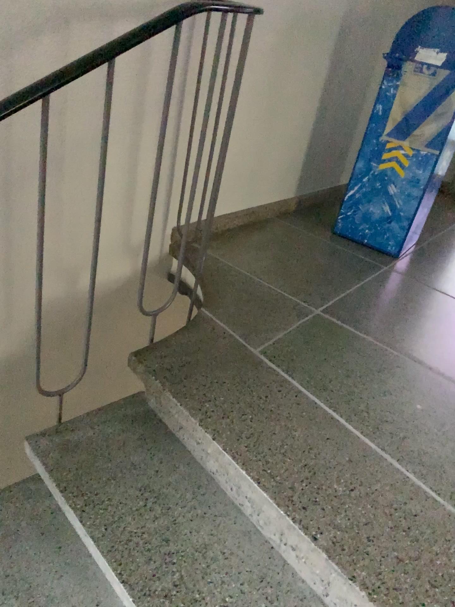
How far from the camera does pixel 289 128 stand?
2.49 meters

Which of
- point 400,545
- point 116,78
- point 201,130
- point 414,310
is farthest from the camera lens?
point 414,310

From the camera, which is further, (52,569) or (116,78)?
(116,78)

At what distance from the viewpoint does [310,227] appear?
270 cm

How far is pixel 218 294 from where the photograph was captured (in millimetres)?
1870

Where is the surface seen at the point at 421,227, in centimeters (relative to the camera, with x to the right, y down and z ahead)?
(110, -39, 284)

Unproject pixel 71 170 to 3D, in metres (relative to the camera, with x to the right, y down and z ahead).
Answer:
(-0.50, -0.41, 1.62)

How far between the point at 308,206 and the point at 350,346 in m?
1.43

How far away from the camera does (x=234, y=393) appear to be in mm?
1401

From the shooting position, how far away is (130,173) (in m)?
1.83

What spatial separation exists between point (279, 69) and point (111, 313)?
4.28ft

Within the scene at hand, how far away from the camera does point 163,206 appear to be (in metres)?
2.03

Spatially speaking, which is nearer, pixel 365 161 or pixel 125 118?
pixel 125 118

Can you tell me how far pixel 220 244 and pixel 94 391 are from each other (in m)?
0.85

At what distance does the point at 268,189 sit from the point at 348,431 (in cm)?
154

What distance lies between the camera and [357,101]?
2.95m

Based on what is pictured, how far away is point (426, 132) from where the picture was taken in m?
2.25

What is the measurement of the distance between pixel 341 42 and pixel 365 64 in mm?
278

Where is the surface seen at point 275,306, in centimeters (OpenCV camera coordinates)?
(18, 3, 187)

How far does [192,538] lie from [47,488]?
0.36 m

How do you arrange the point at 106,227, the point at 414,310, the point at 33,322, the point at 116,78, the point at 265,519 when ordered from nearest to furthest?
the point at 265,519 < the point at 116,78 < the point at 33,322 < the point at 106,227 < the point at 414,310

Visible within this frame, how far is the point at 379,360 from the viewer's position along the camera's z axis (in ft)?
5.55

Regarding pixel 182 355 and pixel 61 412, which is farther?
pixel 61 412
